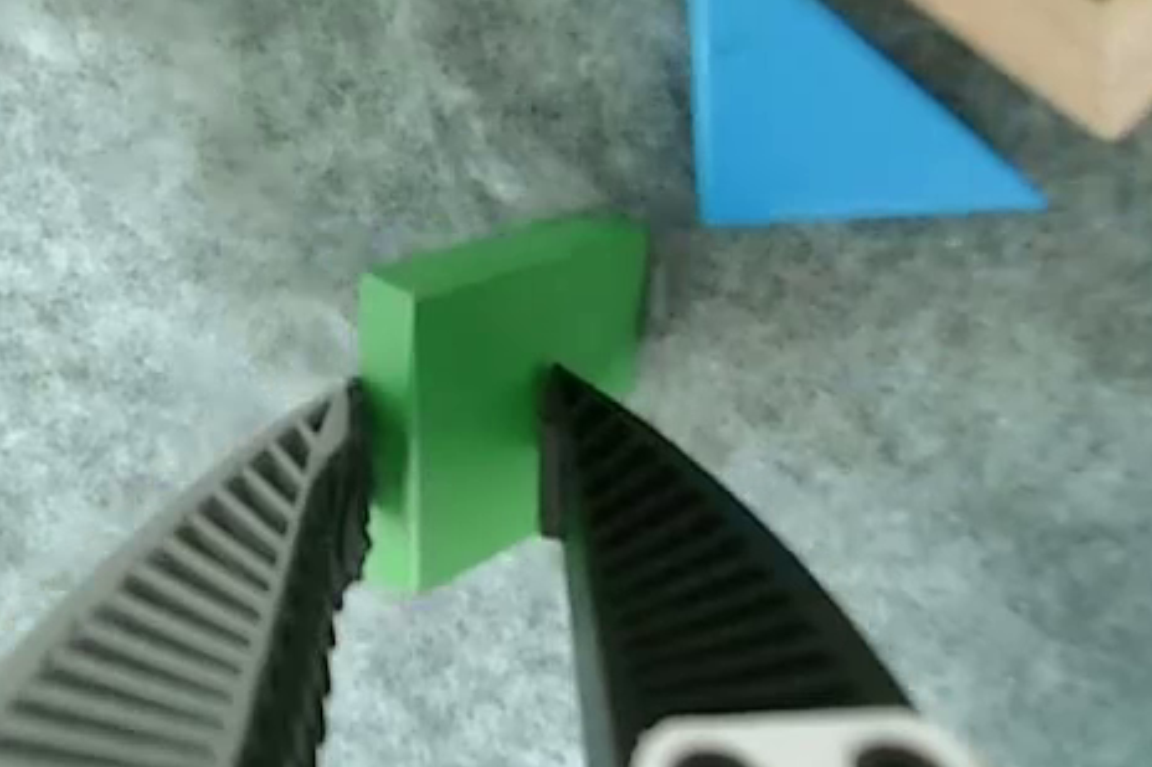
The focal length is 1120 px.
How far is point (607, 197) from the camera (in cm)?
13.1
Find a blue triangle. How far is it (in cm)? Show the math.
Location: (815, 130)
Edges: (714, 225), (870, 45)
Span in pixels = √((870 − 714)² + (225 − 45)²) = 238 px
Actual span ≈ 2.5 cm
Distance = focal length × actual span / span in pixels = 1120 × 2.5 / 238 = 11.8 cm
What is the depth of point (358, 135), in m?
0.130
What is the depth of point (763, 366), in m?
0.132
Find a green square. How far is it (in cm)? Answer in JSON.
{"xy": [468, 323], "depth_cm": 11.7}
